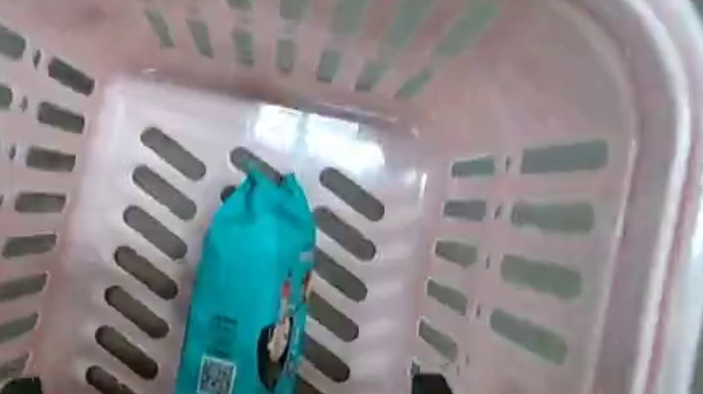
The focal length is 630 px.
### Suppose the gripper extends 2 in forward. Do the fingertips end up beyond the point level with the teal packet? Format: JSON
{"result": false}

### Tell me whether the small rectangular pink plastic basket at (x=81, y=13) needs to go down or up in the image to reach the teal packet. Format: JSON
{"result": "down"}

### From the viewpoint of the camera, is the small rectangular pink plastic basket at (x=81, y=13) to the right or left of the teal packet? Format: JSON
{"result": "left"}

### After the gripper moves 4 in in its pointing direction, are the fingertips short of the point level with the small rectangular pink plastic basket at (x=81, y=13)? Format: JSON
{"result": false}

